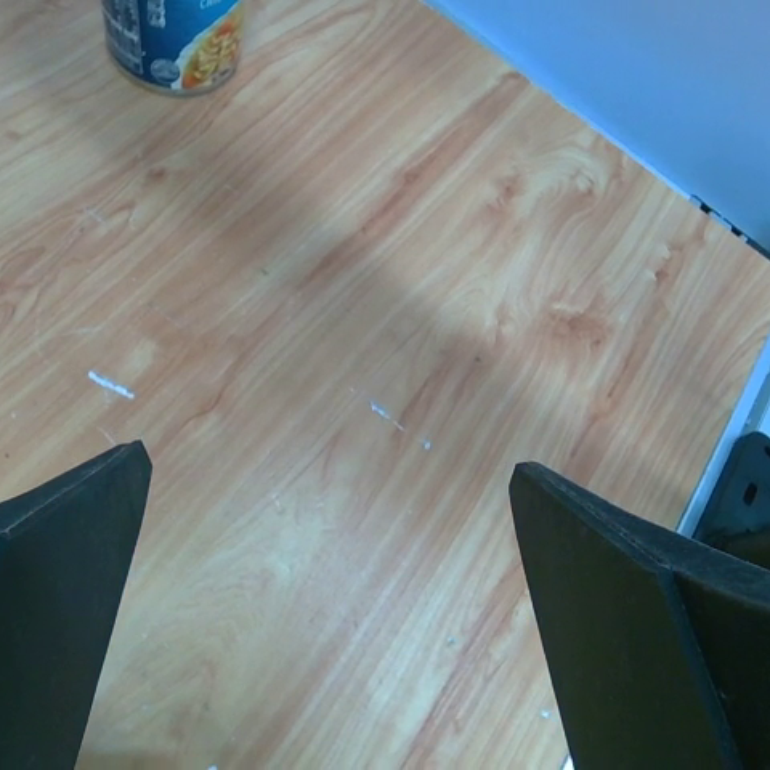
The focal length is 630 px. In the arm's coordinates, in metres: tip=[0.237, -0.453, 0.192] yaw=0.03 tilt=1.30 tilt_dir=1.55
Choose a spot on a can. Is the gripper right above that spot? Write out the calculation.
Can: at (180, 47)
Spot straight below the gripper: (260, 569)
Offset right in the image ~ -0.072 m
Offset up in the image ~ 0.283 m
Image right, in the arm's axes = (cos(yaw), sin(yaw)) = (cos(0.03), sin(0.03)) = (1.000, 0.030)
Image up, in the arm's axes = (-sin(yaw), cos(yaw)) = (-0.030, 1.000)
Move = offset right * image right + offset up * image up = -0.072 * (1.000, 0.030) + 0.283 * (-0.030, 1.000) = (-0.080, 0.281) m
New position = tip + move = (0.237, -0.453) + (-0.080, 0.281) = (0.157, -0.172) m
Length of the move = sqrt((-0.080)**2 + 0.281**2) = 0.292 m
Lined up (within 0.02 m)? 0.292 >= 0.02, so no
